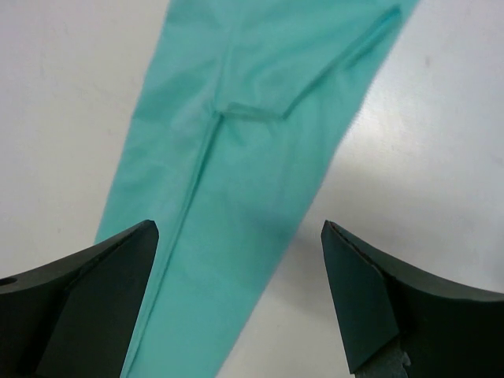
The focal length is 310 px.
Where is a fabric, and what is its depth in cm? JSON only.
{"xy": [256, 84], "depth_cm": 28.9}
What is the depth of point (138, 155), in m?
0.341
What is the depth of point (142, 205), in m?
0.349
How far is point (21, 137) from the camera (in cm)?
39.1
